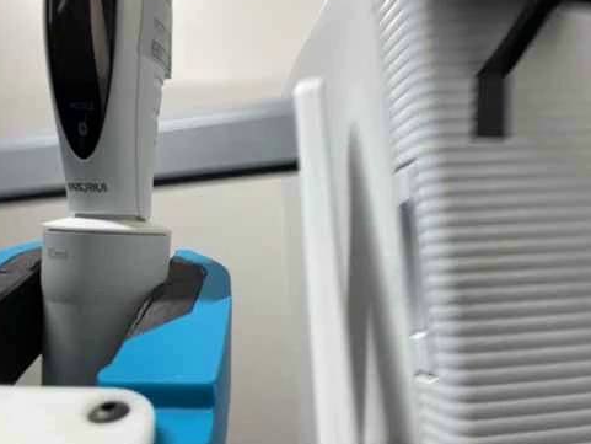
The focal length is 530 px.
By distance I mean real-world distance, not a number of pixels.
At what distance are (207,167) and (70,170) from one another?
0.799 feet

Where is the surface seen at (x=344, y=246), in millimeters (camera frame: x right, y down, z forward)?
(36, 18, 394)

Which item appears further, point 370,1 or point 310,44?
point 310,44

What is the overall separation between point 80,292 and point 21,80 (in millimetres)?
1233

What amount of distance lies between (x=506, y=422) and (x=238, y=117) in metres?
0.24

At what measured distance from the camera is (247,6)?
110.9cm

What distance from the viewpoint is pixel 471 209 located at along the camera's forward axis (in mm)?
267

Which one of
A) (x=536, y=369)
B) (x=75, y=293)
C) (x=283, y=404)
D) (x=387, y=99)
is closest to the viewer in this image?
(x=75, y=293)

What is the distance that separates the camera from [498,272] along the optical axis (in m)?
0.27

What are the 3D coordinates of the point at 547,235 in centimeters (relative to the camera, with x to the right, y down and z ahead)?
(12.4, 0.7, 27.1)

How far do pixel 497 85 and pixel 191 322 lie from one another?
23.5 centimetres

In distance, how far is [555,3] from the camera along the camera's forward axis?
0.25 metres

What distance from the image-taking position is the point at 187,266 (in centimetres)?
12.1

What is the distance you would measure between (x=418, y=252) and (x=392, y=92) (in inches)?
3.61

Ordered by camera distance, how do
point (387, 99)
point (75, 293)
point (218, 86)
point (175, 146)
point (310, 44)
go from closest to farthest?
point (75, 293) → point (387, 99) → point (175, 146) → point (310, 44) → point (218, 86)

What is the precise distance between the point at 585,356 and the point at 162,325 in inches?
9.49

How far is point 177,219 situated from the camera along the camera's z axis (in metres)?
1.03

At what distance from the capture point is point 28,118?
1.15 meters

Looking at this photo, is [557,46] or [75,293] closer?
[75,293]

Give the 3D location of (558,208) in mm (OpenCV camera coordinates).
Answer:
(131, -7, 273)

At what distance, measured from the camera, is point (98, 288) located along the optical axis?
105mm

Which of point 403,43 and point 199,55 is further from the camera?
point 199,55

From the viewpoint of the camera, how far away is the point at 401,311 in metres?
0.31
